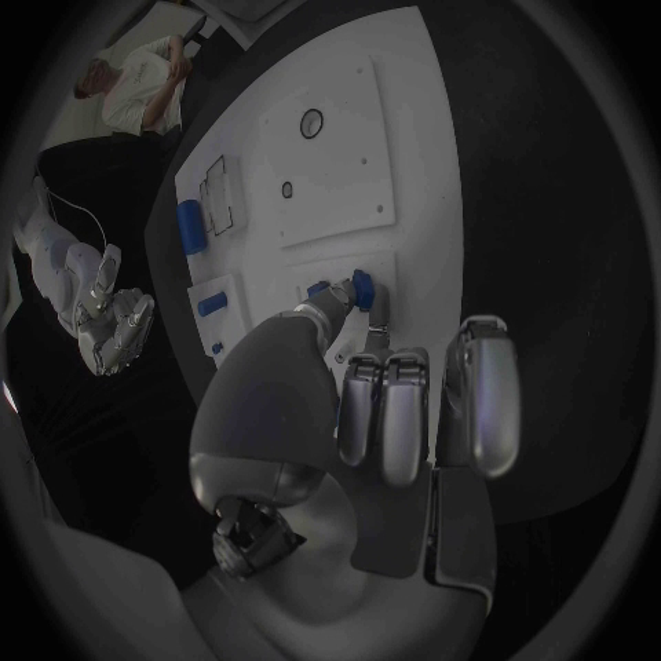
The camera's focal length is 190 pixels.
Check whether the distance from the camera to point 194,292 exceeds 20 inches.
nope

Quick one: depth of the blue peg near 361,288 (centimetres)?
13.3

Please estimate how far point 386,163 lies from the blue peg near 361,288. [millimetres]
75

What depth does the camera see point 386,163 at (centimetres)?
10.7

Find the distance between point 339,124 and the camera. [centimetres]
10.8

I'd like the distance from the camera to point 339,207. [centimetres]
13.0

